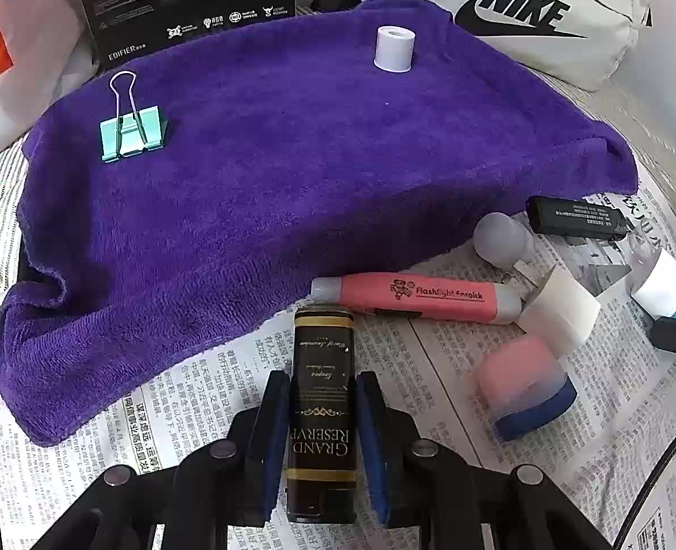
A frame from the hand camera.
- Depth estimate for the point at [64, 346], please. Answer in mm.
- 89mm
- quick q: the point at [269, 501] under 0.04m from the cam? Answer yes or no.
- No
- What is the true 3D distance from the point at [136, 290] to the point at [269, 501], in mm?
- 111mm
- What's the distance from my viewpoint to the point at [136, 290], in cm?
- 13.6cm
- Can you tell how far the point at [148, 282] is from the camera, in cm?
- 13.8cm
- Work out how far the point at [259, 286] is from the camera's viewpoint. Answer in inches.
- 4.6in
